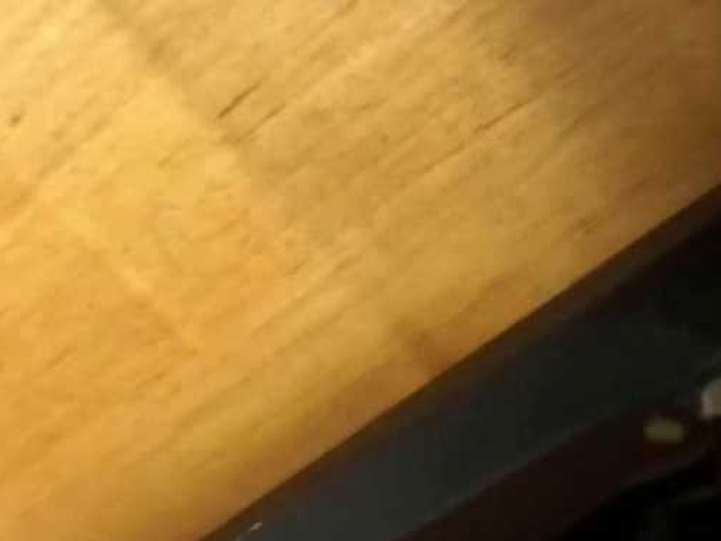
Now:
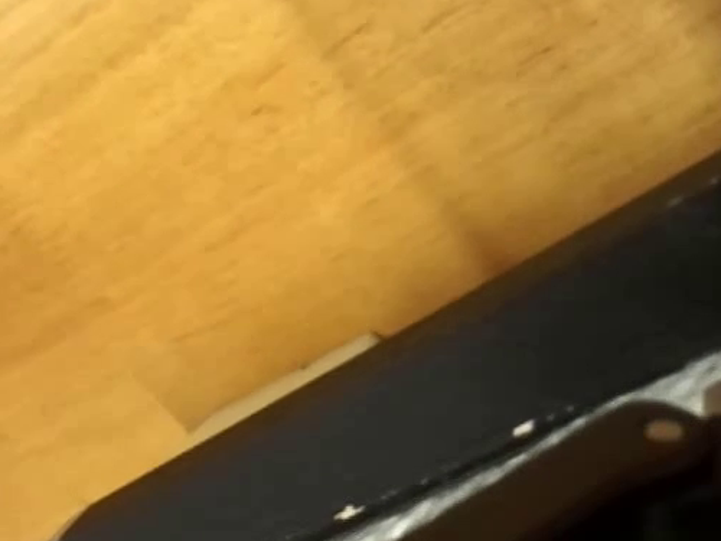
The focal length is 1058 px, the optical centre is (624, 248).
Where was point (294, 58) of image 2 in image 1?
out of view
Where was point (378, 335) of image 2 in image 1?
out of view
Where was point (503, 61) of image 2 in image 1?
[123, 388]
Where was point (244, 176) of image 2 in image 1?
out of view
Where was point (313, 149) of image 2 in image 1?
out of view
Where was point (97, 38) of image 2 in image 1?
out of view
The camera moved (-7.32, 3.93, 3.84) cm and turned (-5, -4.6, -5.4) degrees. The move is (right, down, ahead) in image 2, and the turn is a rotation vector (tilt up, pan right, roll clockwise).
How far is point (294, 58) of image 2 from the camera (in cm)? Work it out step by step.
In image 1: out of view, so can't triangulate
Depth ≈ 22.5 cm
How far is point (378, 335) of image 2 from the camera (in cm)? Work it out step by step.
In image 1: out of view, so can't triangulate
Depth ≈ 25.5 cm
